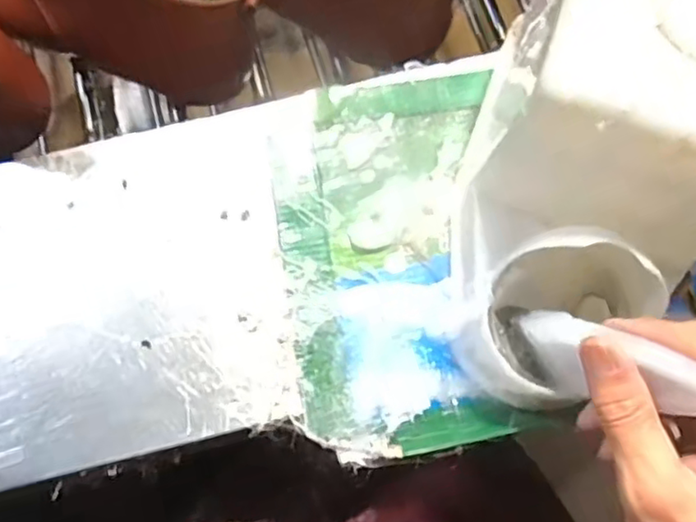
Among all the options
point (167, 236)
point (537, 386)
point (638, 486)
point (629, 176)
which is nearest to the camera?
point (638, 486)

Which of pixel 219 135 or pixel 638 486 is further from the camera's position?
pixel 219 135

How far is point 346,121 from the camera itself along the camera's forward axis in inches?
16.66

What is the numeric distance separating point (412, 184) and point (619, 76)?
0.540 feet

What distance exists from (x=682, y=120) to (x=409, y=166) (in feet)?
0.591

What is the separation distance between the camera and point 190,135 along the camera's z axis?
42.3 cm

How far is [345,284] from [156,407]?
0.137 m

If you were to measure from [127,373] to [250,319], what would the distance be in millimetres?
82

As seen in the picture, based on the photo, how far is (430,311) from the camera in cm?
38.8

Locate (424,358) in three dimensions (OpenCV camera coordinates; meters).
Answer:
(0.045, 0.058, 0.382)

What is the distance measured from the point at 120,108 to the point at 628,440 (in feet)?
2.302

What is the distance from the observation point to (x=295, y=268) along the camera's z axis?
0.396 metres

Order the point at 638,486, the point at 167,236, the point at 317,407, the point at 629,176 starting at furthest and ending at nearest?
the point at 167,236 > the point at 317,407 > the point at 629,176 > the point at 638,486

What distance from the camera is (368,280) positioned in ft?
1.308

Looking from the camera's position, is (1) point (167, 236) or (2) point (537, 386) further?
(1) point (167, 236)

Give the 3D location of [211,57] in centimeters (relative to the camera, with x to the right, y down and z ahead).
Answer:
(-9.9, -14.8, 46.0)

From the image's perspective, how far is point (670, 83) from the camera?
26.4 cm

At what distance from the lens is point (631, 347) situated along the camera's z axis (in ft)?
0.910

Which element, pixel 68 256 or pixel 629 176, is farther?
pixel 68 256

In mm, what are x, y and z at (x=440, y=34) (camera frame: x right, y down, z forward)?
(65, -160, 457)

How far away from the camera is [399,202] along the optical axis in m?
0.409

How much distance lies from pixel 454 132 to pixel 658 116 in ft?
0.568

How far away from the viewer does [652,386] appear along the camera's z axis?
0.272 m
